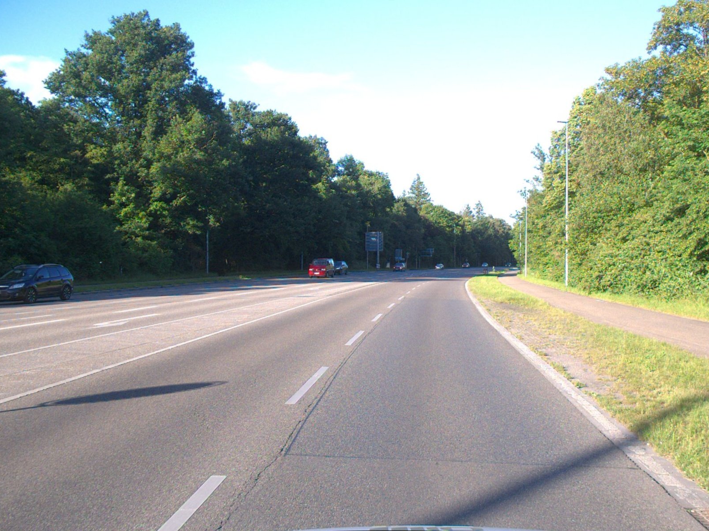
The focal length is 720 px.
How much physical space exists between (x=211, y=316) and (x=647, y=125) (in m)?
30.1

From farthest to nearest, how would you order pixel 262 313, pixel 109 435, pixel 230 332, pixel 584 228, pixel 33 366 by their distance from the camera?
pixel 584 228
pixel 262 313
pixel 230 332
pixel 33 366
pixel 109 435

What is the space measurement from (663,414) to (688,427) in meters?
0.56

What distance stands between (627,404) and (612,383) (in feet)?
7.17

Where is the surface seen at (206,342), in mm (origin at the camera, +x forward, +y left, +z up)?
(14324, 2931, -1448)

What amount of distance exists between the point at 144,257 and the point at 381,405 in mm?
54868

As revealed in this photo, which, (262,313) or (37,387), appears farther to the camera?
(262,313)

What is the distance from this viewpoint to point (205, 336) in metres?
15.3

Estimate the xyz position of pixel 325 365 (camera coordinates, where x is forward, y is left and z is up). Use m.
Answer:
(11.19, 0.46, -1.49)

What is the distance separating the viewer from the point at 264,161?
77397mm

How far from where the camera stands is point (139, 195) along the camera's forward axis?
213 feet

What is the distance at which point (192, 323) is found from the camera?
18.8 meters

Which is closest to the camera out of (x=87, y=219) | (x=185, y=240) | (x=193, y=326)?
(x=193, y=326)

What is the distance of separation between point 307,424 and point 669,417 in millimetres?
3780

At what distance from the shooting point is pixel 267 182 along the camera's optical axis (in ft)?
261

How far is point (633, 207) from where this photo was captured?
36320 millimetres

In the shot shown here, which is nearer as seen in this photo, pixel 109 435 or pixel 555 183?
pixel 109 435

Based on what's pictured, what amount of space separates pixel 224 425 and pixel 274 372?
3.47 m

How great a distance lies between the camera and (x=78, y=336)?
1551 centimetres

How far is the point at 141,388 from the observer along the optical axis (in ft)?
30.1

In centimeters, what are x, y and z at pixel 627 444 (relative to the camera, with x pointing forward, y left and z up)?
(653, -253, -158)

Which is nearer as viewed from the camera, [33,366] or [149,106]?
[33,366]

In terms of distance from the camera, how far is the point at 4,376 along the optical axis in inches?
397
